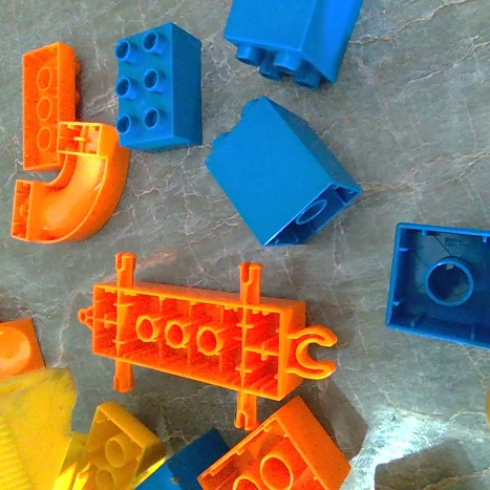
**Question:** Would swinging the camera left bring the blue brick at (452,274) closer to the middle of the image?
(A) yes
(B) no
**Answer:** B

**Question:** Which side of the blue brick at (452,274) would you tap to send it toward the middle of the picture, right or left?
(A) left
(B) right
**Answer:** B

